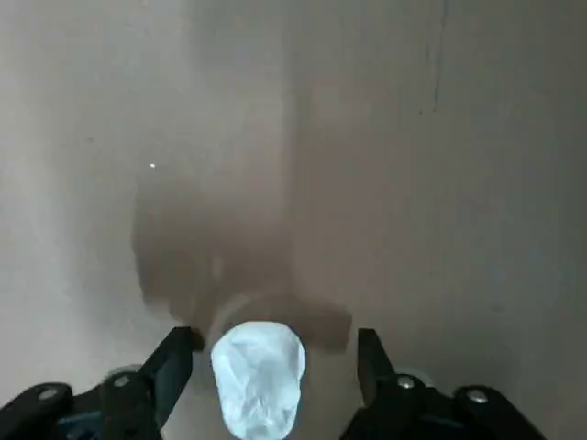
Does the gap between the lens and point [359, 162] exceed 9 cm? Yes
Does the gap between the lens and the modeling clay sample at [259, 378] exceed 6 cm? Yes
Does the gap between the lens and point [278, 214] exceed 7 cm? Yes
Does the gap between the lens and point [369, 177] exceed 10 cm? Yes
